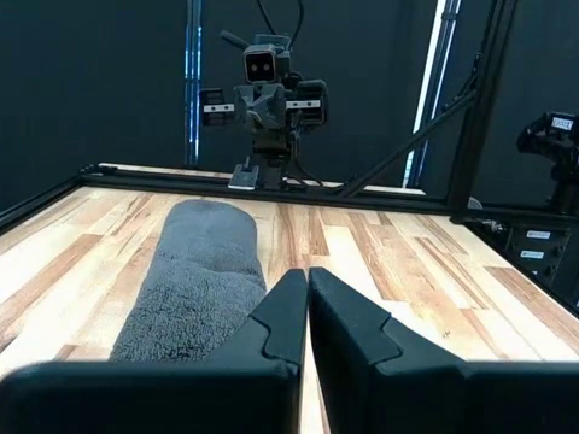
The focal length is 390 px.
### Work out how far the spot at pixel column 333, row 248 is from the camera's viewpoint. Measure in meters.
0.59 m.

### Which lies at a shorter distance from the camera: the spot at pixel column 363, row 345 or the spot at pixel column 180, row 57?
The spot at pixel column 363, row 345.

### need distance the spot at pixel column 128, row 134 to the spot at pixel column 333, row 248
Measure in meters.
1.28 m.

### What's the range from the camera to the spot at pixel column 22, row 63, in meters?
1.47 m.

